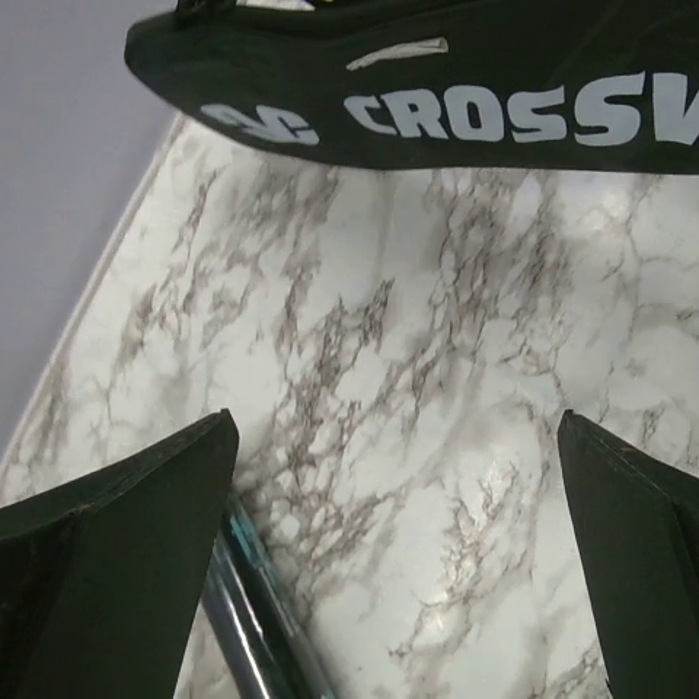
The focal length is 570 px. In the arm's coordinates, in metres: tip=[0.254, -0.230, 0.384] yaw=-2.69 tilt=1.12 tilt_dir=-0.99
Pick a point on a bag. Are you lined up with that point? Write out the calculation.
Bag: at (635, 86)
Going straight down, the gripper lands at: (527, 468)
Gap right in the picture ~ 0.087 m
Gap up in the picture ~ 0.189 m
Picture right, in the arm's axes = (cos(yaw), sin(yaw)) = (cos(-2.69), sin(-2.69)) = (-0.900, -0.436)
Picture up, in the arm's axes = (-sin(yaw), cos(yaw)) = (0.436, -0.900)
Move = gap right * picture right + gap up * picture up = 0.087 * (-0.900, -0.436) + 0.189 * (0.436, -0.900) = (0.004, -0.208) m
New position = tip + move = (0.254, -0.230) + (0.004, -0.208) = (0.258, -0.438) m
Distance to move = sqrt(0.004**2 + (-0.208)**2) = 0.208 m
Lined up (within 0.02 m)? 0.208 >= 0.02, so no
